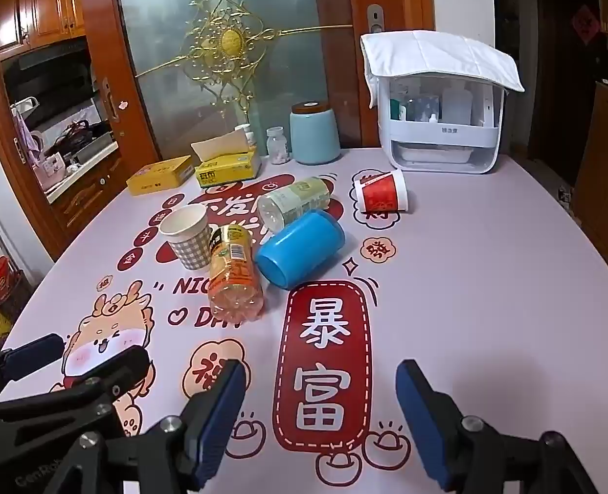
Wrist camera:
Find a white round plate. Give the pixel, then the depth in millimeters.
Not in frame

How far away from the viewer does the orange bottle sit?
325 millimeters

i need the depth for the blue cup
355 millimeters

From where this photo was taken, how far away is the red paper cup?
446 millimeters

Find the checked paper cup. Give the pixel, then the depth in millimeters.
(187, 237), 377 millimeters

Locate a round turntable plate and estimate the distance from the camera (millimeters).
No round turntable plate in view

